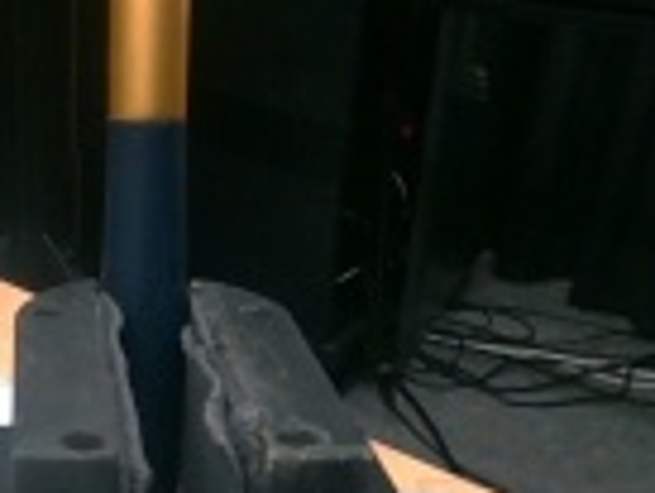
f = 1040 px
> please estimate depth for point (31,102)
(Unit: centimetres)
139.4 centimetres
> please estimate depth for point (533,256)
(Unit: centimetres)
224.5 centimetres
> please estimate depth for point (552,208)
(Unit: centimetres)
220.3 centimetres
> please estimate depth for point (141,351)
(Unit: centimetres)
8.8 centimetres
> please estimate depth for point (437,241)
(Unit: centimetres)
179.0 centimetres
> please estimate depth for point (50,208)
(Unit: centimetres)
149.0 centimetres
